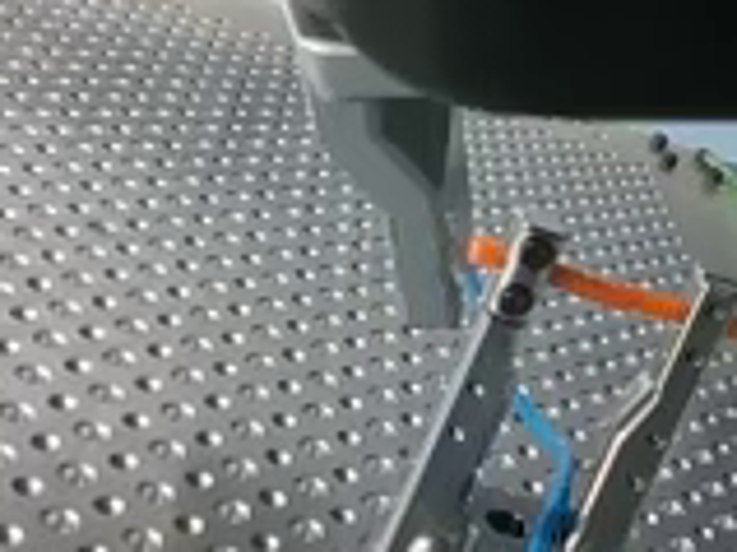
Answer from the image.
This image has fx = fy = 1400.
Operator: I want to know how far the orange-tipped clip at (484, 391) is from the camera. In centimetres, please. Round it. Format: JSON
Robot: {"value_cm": 18}
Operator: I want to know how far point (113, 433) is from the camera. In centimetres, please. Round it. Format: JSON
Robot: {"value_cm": 40}
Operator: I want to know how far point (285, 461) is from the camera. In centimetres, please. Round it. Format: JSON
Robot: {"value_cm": 42}
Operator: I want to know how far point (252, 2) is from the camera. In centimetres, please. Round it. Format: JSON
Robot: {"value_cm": 81}
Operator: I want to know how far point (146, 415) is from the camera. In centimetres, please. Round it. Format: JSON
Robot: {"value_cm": 42}
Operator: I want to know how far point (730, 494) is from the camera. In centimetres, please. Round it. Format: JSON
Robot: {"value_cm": 48}
